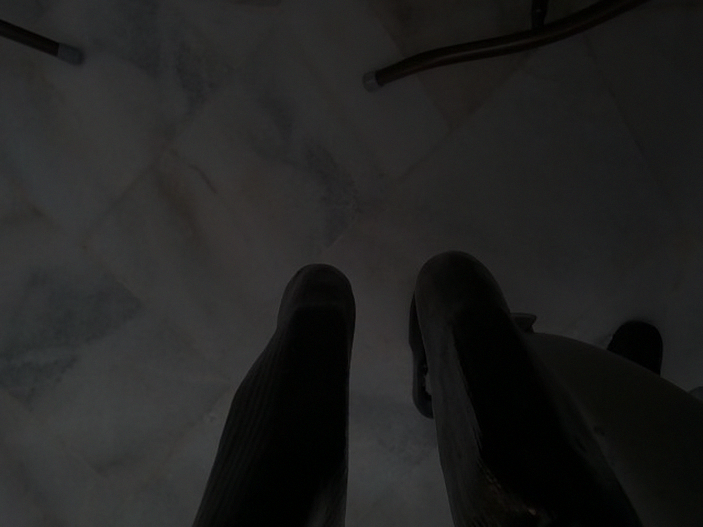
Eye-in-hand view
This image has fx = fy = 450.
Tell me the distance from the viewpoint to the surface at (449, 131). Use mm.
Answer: Roughly 651 mm.
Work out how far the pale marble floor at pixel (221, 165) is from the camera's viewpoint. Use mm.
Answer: Roughly 669 mm.
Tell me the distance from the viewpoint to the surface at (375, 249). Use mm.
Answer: Roughly 663 mm.
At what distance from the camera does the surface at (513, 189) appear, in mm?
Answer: Roughly 650 mm.
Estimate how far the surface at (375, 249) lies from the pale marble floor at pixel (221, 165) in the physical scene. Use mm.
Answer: Roughly 256 mm.
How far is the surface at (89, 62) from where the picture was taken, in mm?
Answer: Roughly 676 mm.
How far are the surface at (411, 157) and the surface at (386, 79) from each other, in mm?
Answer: Roughly 111 mm.
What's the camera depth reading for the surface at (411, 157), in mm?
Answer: Roughly 655 mm.
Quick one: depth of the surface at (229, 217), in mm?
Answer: Roughly 671 mm.
